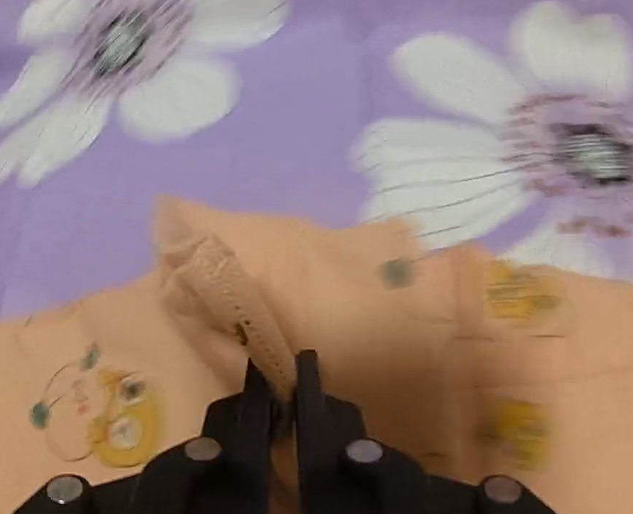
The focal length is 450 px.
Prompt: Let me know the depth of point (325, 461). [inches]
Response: Roughly 3.2 in.

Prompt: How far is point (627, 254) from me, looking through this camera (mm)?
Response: Approximately 125 mm.

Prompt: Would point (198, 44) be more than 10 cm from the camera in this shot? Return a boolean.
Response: true

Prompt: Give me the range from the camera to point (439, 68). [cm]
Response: It's roughly 18.5 cm from the lens.

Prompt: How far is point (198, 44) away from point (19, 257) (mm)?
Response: Roughly 141 mm.

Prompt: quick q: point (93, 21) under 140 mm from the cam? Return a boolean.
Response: false

